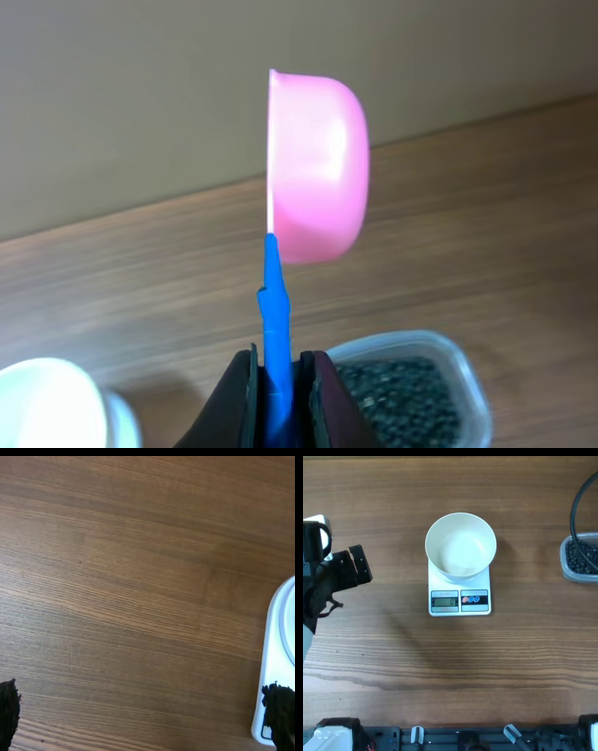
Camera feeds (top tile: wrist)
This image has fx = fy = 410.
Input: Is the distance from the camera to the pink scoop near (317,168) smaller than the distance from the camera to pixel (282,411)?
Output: Nope
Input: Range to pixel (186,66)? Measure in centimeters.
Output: 44.1 cm
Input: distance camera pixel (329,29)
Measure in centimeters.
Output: 44.3 cm
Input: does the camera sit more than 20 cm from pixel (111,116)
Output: Yep
